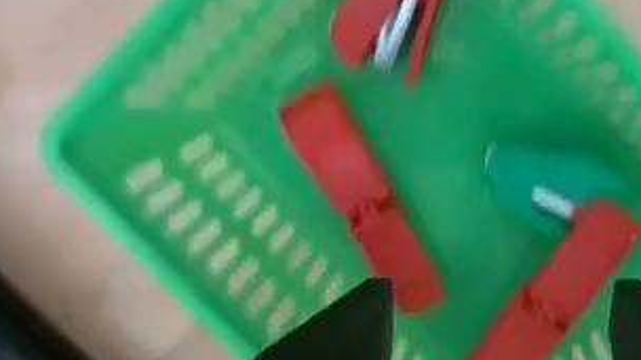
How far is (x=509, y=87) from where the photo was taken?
19.4 cm

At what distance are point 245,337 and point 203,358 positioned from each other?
0.073 meters

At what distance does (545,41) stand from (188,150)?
0.105m

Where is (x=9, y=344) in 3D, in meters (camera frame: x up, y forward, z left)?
(-0.053, 0.239, 0.099)

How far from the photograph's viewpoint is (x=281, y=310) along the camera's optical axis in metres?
0.189

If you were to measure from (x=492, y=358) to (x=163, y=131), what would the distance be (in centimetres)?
11.3

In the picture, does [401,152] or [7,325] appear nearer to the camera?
[401,152]

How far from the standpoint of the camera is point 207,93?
0.661 feet

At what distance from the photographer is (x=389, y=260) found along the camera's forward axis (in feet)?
0.670

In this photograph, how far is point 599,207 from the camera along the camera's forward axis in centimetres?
17.6

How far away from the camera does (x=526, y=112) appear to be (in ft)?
0.637

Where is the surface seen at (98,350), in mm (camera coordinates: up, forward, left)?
(-59, 251, 76)

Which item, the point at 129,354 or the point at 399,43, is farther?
the point at 129,354

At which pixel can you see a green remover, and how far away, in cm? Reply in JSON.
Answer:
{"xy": [547, 188], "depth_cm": 18.3}

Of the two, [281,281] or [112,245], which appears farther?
[112,245]

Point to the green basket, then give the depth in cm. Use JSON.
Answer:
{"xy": [188, 173], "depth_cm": 19.6}

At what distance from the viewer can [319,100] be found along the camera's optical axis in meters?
0.195

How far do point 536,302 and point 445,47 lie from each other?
78mm

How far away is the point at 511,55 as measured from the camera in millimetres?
192
